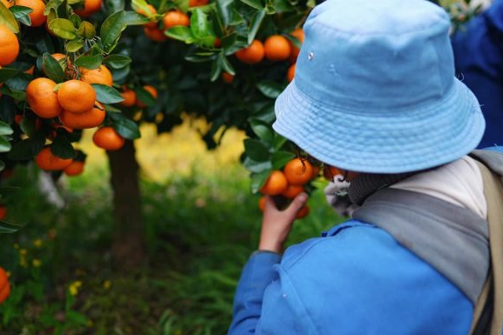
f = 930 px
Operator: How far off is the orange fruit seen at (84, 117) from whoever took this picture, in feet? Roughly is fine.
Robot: 5 feet
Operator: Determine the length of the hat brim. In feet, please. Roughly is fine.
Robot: 1 foot
